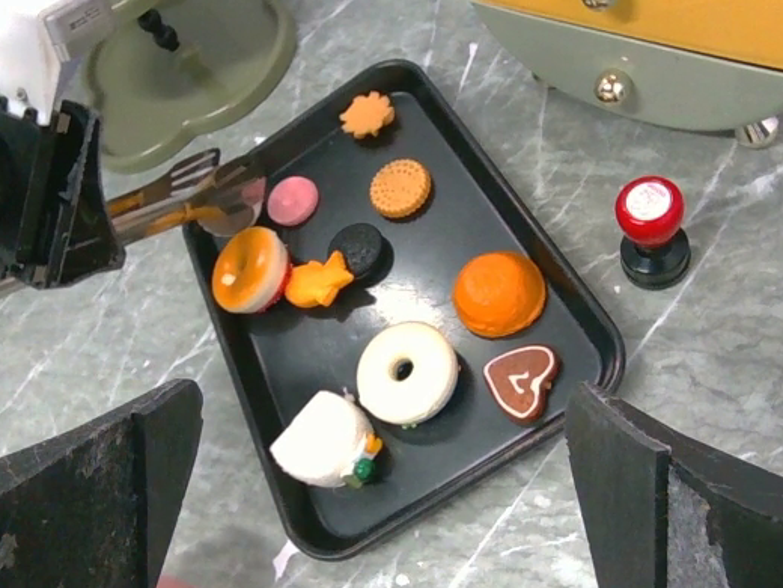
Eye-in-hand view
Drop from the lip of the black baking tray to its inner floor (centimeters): 2.3 cm
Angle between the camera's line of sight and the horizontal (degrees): 56 deg
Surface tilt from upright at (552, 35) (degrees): 0 deg
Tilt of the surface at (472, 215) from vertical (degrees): 90 deg
